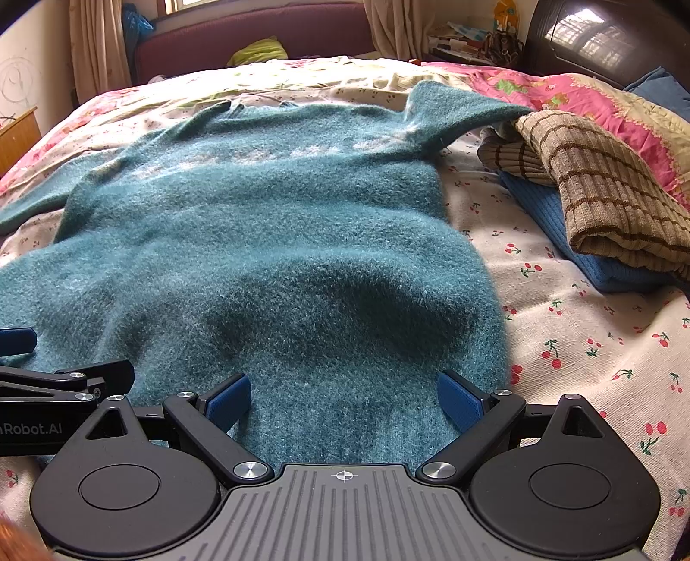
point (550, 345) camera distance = 15.1cm
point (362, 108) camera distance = 41.2cm
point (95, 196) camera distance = 28.0cm
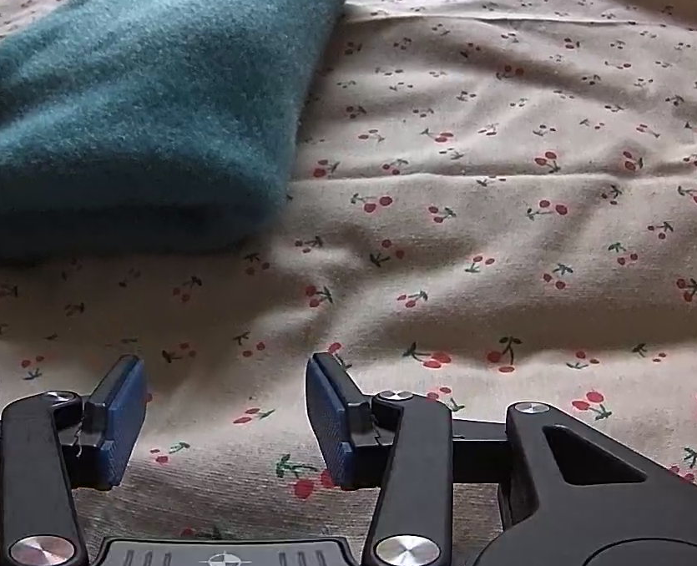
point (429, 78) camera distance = 37.6cm
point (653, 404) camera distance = 18.4cm
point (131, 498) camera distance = 16.6cm
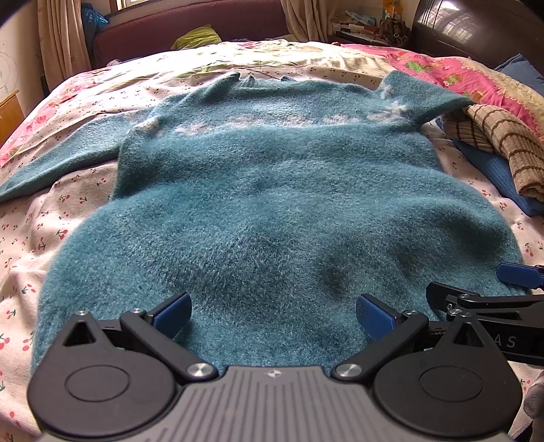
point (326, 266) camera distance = 17.4cm
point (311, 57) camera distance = 61.9cm
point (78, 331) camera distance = 6.7cm
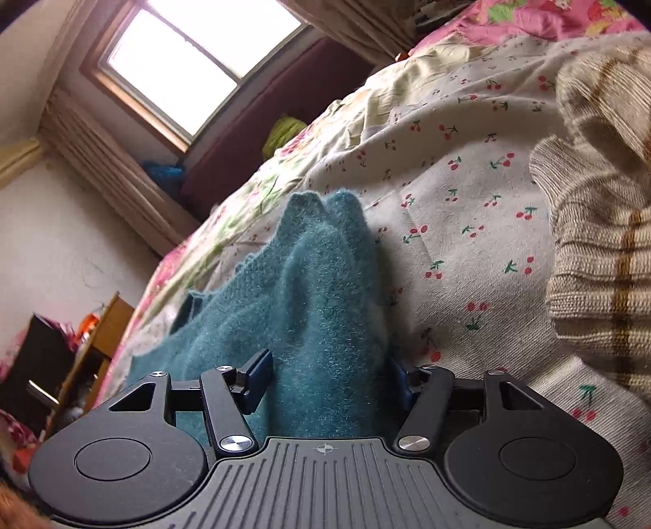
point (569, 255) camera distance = 6.5cm
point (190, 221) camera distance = 218.8cm
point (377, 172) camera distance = 27.8cm
